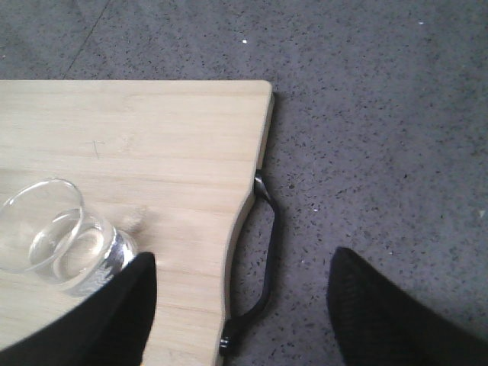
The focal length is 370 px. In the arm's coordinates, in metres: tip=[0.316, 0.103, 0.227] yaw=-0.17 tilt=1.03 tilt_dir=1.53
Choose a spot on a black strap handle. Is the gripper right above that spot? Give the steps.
Black strap handle: at (234, 327)
Going straight down, the gripper lands at: (291, 352)
Error right in the image ≈ -0.027 m
Error up in the image ≈ 0.012 m
Image right, in the arm's axes = (cos(yaw), sin(yaw)) = (cos(-0.17), sin(-0.17)) = (0.986, -0.169)
Image up, in the arm's axes = (-sin(yaw), cos(yaw)) = (0.169, 0.986)
Move = error right × image right + error up × image up = -0.027 × (0.986, -0.169) + 0.012 × (0.169, 0.986) = (-0.025, 0.016) m
Target = tip + move = (0.316, 0.103) + (-0.025, 0.016) = (0.291, 0.119) m
Length of the move = √((-0.025)² + 0.016²) = 0.030 m
Lined up (within 0.02 m)? 0.030 ≥ 0.02, so no
